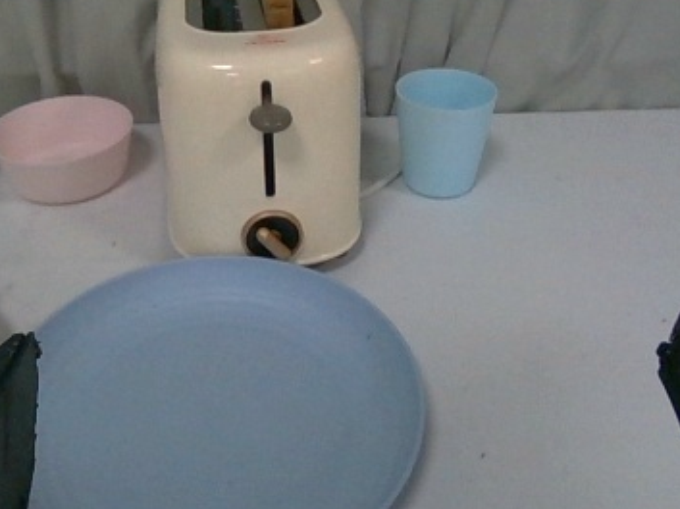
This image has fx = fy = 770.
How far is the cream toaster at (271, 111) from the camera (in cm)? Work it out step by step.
Real span ≈ 12.4 cm
Endpoints: (160, 111), (359, 111)
Span in pixels = 359 − 160 = 199 px
Distance from the camera = focal length × real span / span in pixels = 770 × 12.4 / 199 = 48.0 cm
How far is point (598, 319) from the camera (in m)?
0.484
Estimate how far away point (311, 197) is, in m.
0.489
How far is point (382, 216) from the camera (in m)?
0.588
